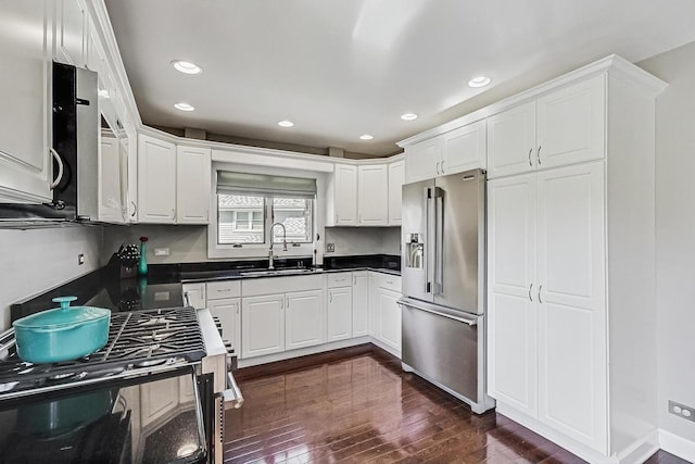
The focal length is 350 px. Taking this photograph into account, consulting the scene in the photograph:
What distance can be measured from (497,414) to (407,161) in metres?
2.24

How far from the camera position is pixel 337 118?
3.39 metres

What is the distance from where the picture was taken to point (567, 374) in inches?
82.7

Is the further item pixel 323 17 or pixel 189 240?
pixel 189 240

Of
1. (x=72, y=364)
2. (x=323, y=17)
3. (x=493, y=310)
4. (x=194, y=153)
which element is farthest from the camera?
(x=194, y=153)

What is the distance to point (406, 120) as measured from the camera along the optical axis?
11.3 ft

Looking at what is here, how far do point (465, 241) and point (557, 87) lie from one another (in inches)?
45.3

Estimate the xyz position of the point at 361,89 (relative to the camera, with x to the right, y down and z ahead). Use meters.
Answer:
(0.11, -1.10, 2.70)

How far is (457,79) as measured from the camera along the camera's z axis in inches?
99.7

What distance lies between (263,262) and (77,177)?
326 cm

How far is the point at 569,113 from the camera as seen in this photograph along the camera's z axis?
2.08m

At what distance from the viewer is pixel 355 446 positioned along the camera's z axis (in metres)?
2.19

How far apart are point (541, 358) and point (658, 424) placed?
81 cm

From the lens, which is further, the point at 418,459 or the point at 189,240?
the point at 189,240

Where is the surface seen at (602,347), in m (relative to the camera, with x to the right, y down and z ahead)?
(1.42, 0.64, 1.94)

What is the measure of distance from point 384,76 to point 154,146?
217 cm

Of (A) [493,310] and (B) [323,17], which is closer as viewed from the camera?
(B) [323,17]

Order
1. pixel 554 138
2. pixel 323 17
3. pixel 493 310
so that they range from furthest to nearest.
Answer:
pixel 493 310 > pixel 554 138 > pixel 323 17

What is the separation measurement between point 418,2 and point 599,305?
6.14 ft

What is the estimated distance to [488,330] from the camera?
8.45 feet

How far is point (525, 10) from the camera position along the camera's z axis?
175 cm

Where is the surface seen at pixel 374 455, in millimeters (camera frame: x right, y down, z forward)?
(159, 1341, 2088)

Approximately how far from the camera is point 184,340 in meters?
1.34
